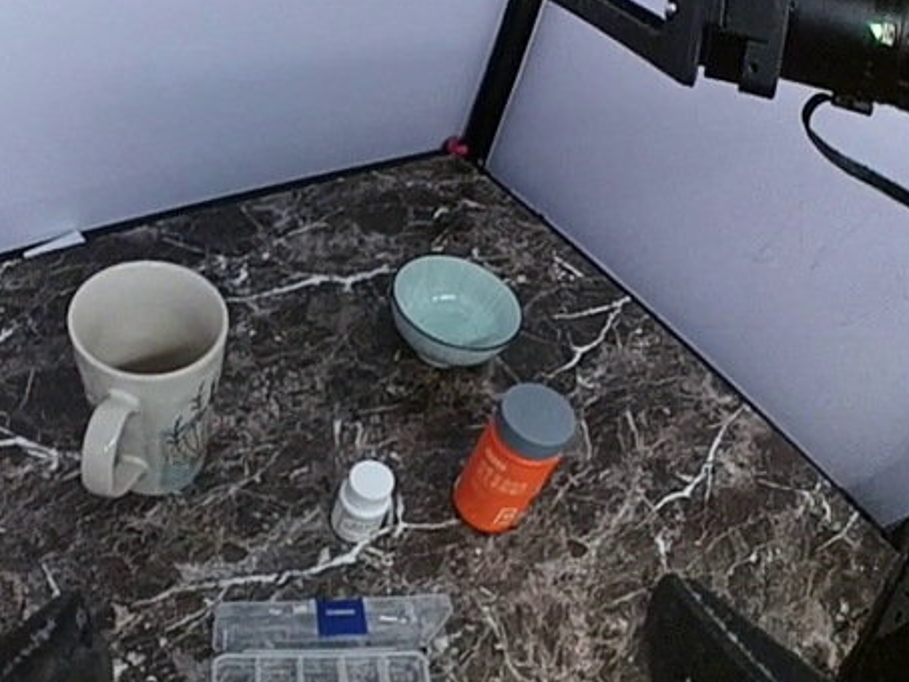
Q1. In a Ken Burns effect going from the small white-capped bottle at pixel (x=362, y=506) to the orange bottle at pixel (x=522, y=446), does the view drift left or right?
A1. right

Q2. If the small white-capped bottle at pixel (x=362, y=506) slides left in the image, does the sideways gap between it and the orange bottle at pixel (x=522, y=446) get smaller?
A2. no

